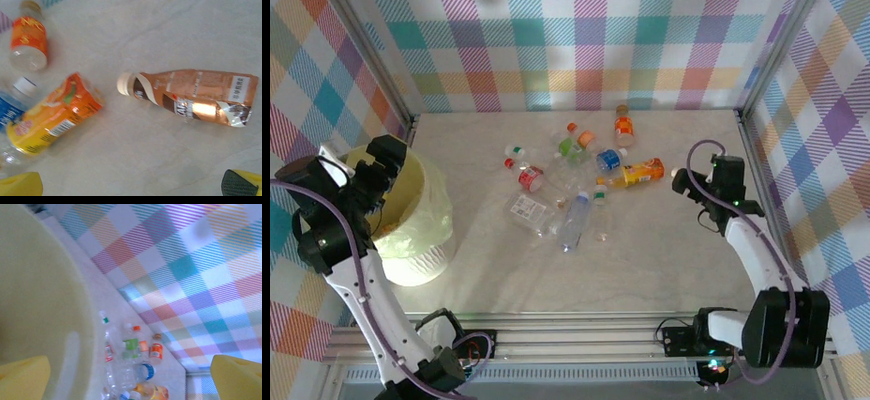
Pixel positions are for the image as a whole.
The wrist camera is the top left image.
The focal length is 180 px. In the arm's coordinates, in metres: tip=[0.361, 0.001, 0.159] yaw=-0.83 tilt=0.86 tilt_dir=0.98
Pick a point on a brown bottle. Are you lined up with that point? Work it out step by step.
Brown bottle: at (196, 97)
Where the gripper would land if lowered straight down: (163, 181)
Offset right in the image: about 0.047 m
Offset up in the image: about 0.081 m
Image right, in the arm's axes = (cos(yaw), sin(yaw)) = (cos(-0.83), sin(-0.83)) = (0.675, -0.738)
Image up, in the arm's axes = (-sin(yaw), cos(yaw)) = (0.738, 0.675)
Move = offset right * image right + offset up * image up = 0.047 * (0.675, -0.738) + 0.081 * (0.738, 0.675) = (0.092, 0.020) m
Target = tip + move = (0.361, 0.001) + (0.092, 0.020) = (0.453, 0.021) m
Distance to move = sqrt(0.092^2 + 0.020^2) = 0.094 m
Lined up (within 0.02 m)? 0.094 >= 0.02, so no
